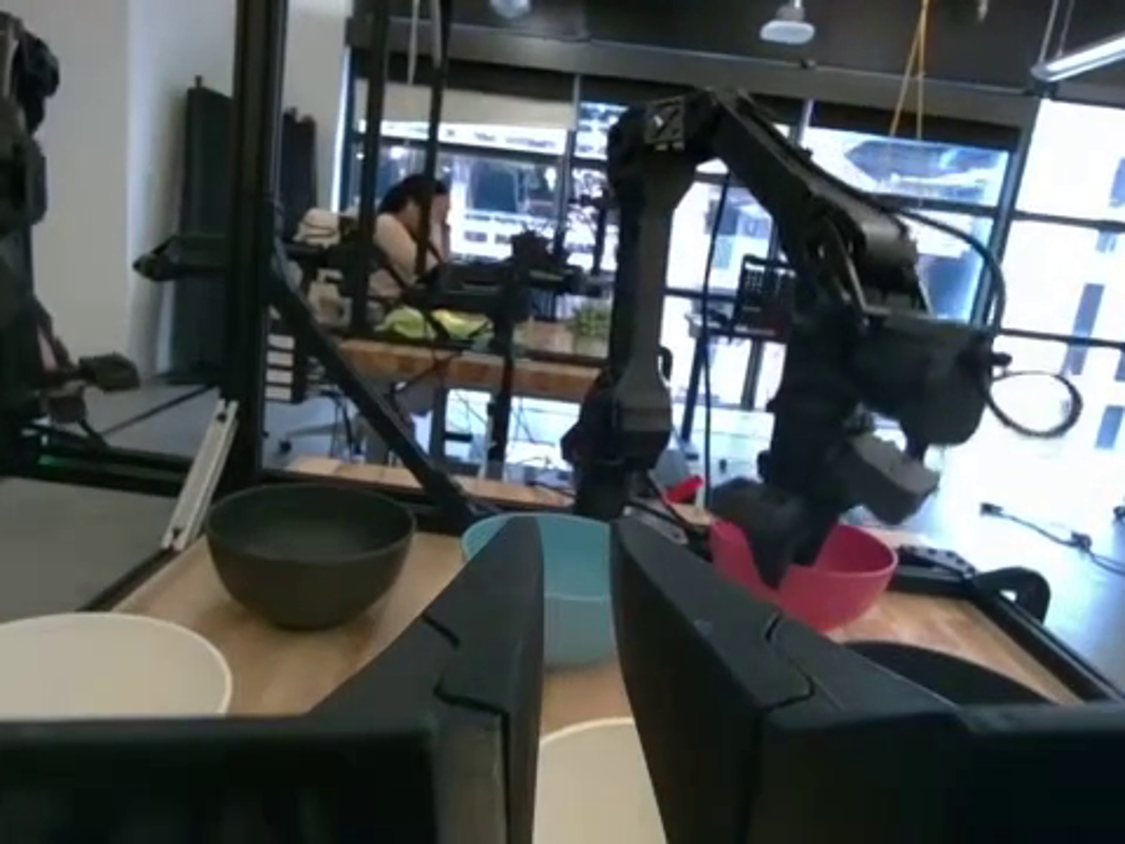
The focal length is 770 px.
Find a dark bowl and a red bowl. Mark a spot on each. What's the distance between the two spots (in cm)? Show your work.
Dark bowl: pixel (308, 540), depth: about 61.5 cm
Red bowl: pixel (830, 589), depth: about 56.6 cm
Gap across the image: about 40.2 cm
Depth gap = 61.5 - 56.6 = 4.9 cm
Total distance = sqrt(gap across the image^2 + depth gap^2) = sqrt(40.2^2 + 4.9^2) = 40.5 cm
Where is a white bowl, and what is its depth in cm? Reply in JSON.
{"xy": [80, 664], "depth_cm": 38.2}
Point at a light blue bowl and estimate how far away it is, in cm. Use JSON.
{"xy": [575, 538], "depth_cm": 60.9}
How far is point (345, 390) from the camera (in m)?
0.739
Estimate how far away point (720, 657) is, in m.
0.069
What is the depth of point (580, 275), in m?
1.939
